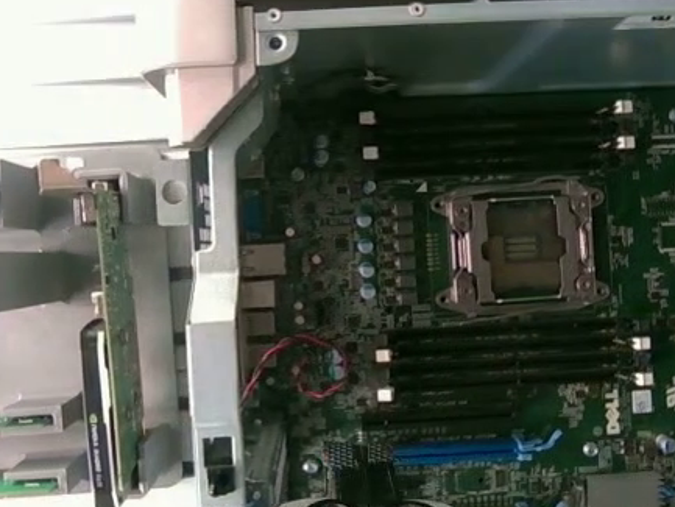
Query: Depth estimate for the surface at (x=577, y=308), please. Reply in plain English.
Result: Its depth is about 0.362 m.
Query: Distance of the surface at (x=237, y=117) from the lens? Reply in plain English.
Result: Around 0.225 m.
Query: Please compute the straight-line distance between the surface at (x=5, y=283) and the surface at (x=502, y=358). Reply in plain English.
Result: Looks like 0.270 m.
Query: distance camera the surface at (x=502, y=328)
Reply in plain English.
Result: 0.360 m or so.
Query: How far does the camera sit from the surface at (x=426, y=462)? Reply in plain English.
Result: The surface at (x=426, y=462) sits about 0.355 m away.
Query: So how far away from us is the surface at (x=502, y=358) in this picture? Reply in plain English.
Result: 0.360 m from the camera.
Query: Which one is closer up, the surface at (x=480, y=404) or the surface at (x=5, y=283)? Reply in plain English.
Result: The surface at (x=5, y=283) is closer to the camera.
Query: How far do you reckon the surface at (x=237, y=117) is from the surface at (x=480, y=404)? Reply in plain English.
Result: Best guess: 0.228 m.
